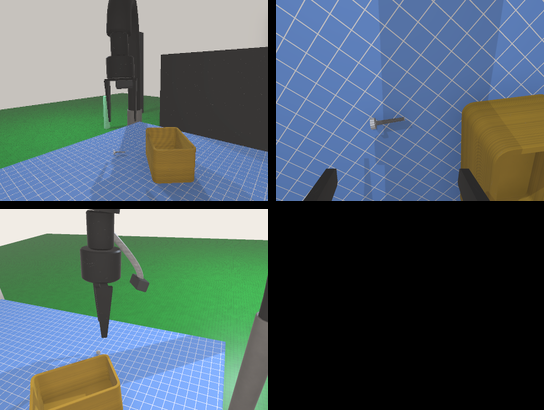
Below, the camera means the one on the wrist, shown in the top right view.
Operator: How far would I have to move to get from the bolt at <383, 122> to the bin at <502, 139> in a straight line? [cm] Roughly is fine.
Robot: It comes to 11 cm.
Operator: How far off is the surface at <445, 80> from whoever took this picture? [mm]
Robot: 204 mm.
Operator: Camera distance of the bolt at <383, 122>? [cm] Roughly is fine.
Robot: Maybe 21 cm.
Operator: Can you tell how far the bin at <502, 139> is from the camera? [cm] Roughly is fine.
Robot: Somewhere near 16 cm.
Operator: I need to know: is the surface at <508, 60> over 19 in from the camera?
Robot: No.
